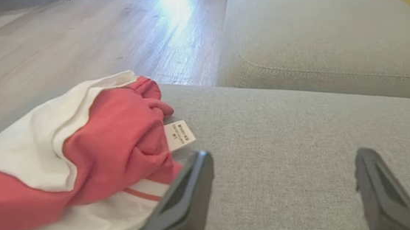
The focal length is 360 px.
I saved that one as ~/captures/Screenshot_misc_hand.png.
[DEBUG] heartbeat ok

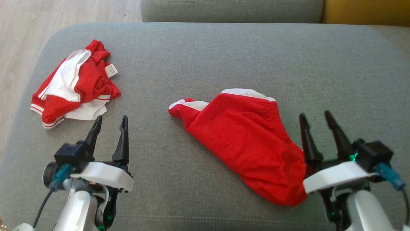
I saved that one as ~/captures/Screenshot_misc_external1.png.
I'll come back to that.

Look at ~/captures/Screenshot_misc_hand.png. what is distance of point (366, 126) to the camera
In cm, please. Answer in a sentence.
That's 35.9 cm.

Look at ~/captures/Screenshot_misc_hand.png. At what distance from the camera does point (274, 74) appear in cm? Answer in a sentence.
Its depth is about 61.0 cm.

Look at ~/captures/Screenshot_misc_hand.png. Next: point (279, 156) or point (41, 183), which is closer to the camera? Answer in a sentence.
Point (41, 183) sits closer.

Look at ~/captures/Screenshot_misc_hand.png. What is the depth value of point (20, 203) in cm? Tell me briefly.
22.9 cm from the camera.

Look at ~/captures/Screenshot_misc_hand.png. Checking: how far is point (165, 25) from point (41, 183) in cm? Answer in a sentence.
It's about 172.9 cm.

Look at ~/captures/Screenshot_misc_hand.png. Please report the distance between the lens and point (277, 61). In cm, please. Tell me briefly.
Looks like 62.2 cm.

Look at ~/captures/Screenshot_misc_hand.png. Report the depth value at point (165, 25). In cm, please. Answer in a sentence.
I'd say 189.2 cm.

